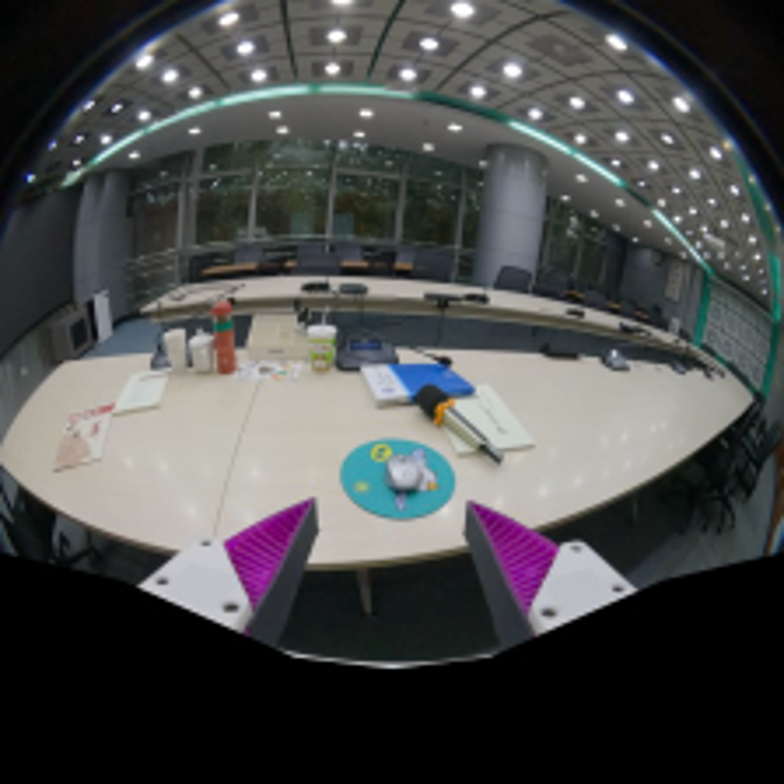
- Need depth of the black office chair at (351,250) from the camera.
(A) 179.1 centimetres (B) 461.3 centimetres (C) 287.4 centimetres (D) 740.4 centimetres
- (B) 461.3 centimetres
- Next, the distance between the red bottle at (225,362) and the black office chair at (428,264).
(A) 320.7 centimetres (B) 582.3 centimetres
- (A) 320.7 centimetres
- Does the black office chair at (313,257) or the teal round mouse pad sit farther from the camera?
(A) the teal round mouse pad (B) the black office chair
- (B) the black office chair
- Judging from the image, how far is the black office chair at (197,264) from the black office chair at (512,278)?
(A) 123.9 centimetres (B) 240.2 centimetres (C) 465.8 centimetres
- (C) 465.8 centimetres
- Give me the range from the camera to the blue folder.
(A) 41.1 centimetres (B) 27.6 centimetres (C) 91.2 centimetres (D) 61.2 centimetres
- (C) 91.2 centimetres
